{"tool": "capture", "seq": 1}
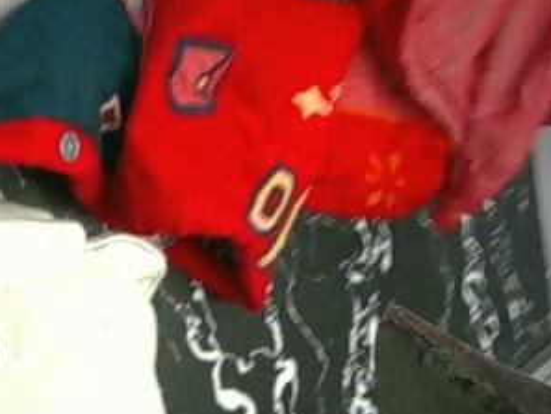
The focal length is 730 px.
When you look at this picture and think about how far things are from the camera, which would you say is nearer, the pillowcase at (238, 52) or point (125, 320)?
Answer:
point (125, 320)
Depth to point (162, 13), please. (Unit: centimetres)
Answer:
approx. 33.6 cm
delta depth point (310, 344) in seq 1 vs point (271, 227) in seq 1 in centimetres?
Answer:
approx. 7.2 cm
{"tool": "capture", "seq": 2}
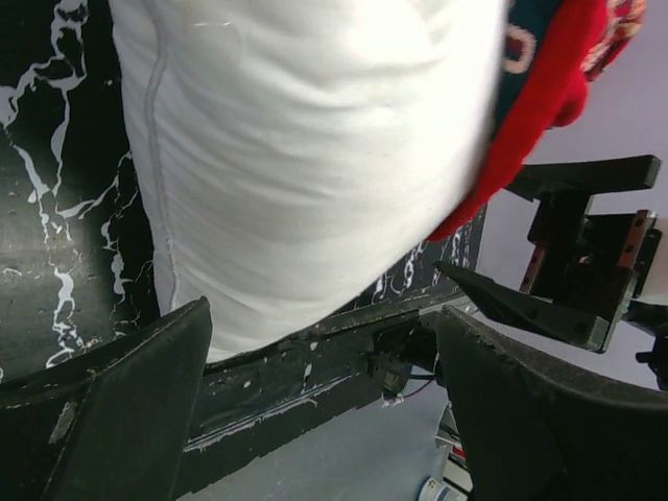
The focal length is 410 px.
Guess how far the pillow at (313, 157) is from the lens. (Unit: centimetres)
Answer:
approx. 15.6 cm
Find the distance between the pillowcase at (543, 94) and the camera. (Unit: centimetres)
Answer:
approx. 18.3 cm
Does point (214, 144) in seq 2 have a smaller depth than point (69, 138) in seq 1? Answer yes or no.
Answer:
yes
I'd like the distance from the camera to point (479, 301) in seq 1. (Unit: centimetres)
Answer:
approx. 61.8 cm
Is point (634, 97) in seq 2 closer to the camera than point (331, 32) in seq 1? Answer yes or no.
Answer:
no
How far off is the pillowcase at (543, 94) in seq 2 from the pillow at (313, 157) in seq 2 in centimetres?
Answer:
approx. 11.2 cm
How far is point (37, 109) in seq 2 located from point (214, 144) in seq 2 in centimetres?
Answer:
approx. 14.1 cm
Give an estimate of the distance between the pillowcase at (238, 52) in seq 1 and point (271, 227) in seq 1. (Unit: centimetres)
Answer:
approx. 9.7 cm
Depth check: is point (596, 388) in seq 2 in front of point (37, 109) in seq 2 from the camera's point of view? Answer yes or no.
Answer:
yes
